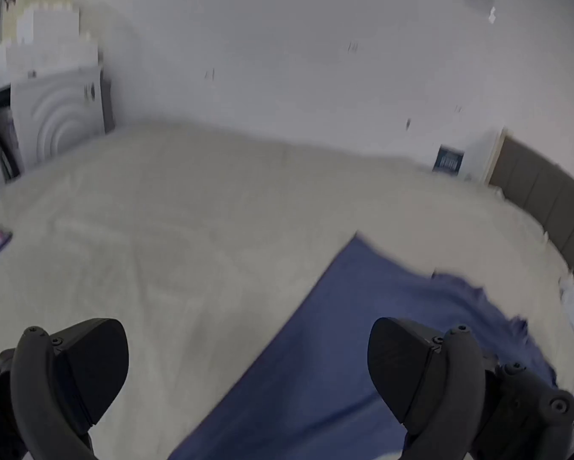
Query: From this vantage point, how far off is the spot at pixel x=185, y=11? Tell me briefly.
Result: Looks like 53.6cm.
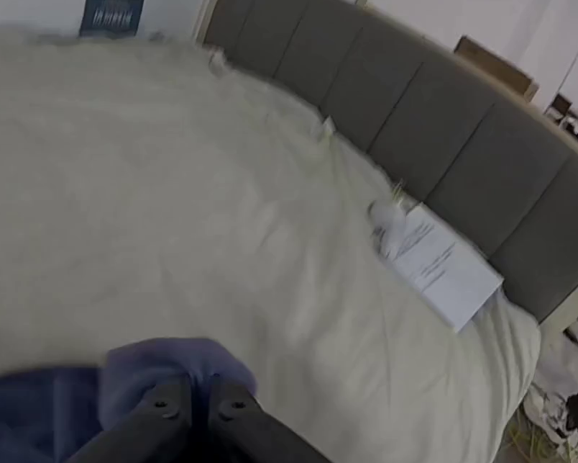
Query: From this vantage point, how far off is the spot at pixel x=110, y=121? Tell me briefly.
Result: Looks like 44.7cm.
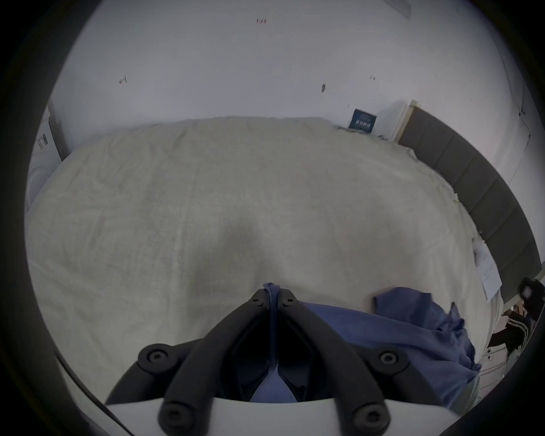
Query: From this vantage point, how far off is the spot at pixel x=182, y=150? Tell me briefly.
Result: Looks like 43.0cm.
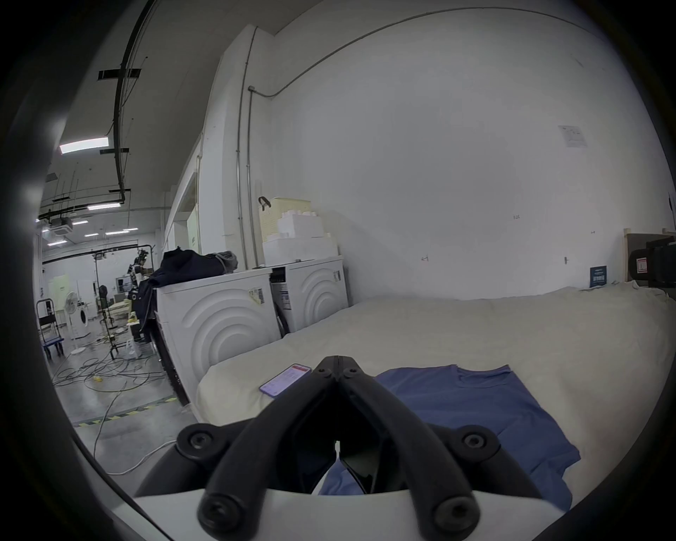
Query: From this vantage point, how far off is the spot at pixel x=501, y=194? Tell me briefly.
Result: Looks like 89.6cm.
